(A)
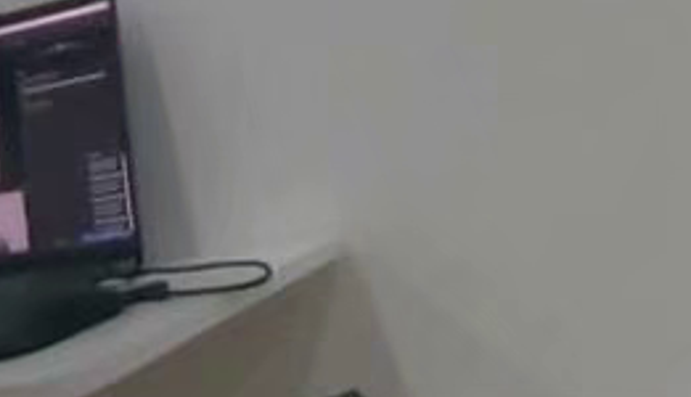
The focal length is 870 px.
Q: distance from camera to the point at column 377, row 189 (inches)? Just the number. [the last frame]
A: 30.6
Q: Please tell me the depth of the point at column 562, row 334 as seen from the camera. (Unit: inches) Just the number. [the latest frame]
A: 28.3
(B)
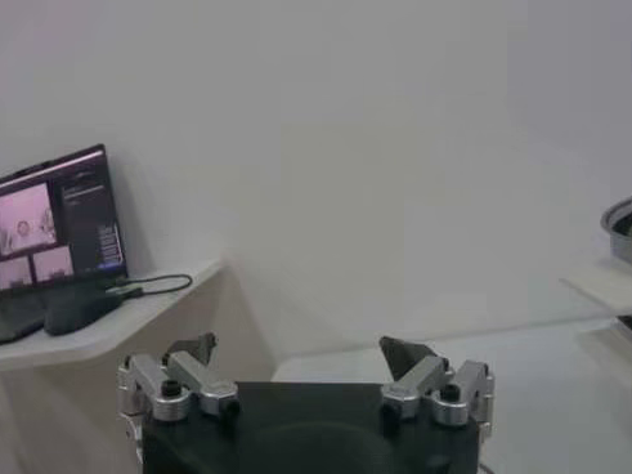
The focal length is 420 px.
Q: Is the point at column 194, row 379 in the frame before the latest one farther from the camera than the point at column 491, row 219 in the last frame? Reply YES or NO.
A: YES
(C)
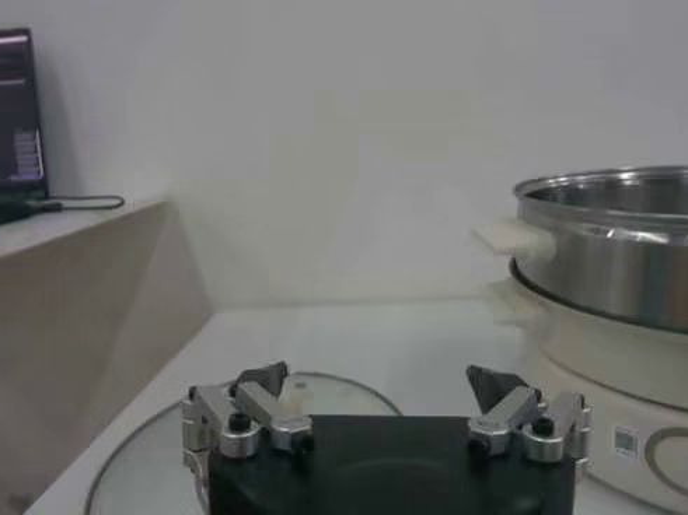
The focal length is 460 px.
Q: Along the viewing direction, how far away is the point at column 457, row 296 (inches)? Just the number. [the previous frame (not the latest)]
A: 27.3
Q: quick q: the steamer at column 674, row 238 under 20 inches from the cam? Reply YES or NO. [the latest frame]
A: YES
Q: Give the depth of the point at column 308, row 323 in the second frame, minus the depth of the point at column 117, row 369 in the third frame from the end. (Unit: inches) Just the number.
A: 8.7
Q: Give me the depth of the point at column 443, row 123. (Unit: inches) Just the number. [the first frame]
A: 29.2
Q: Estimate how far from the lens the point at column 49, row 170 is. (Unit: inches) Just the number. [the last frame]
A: 31.0
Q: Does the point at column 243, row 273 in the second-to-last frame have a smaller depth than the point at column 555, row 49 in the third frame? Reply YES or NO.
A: NO
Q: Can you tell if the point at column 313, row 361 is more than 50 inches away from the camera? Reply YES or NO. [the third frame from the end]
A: NO
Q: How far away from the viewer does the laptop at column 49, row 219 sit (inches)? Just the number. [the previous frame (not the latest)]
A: 31.5
